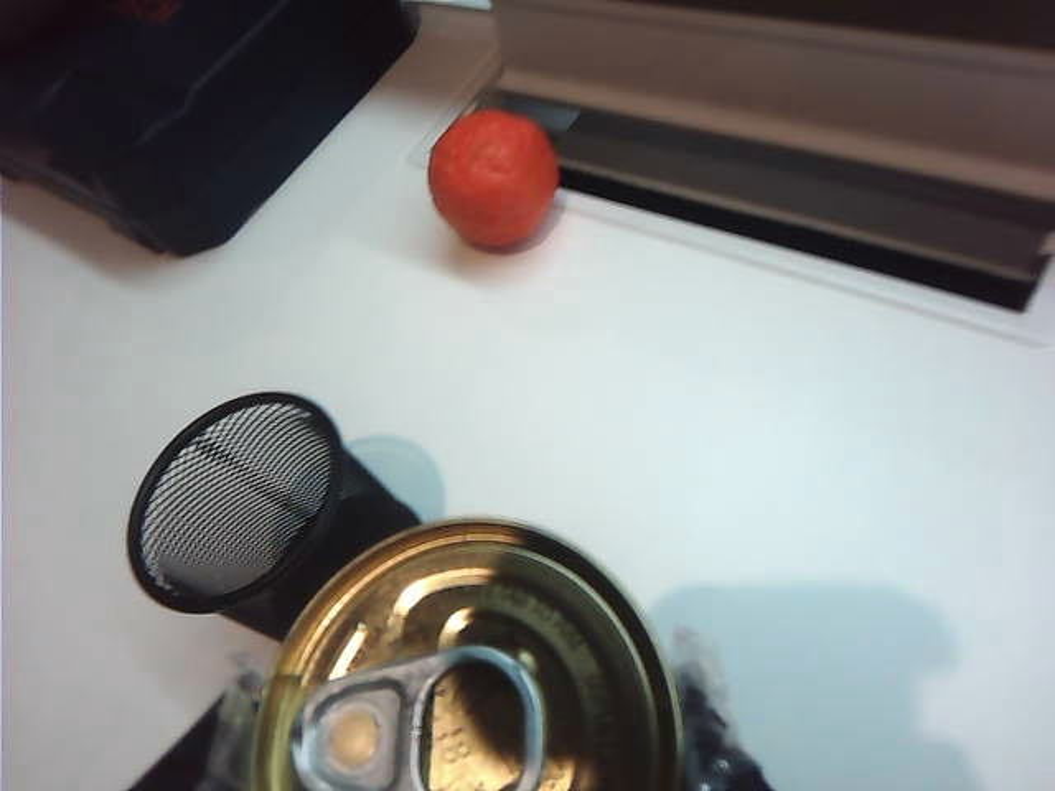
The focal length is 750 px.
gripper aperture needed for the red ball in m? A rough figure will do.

0.07 m.

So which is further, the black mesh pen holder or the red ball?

The red ball.

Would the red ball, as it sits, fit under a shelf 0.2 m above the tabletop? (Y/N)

Y.

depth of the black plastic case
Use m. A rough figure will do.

0.48 m.

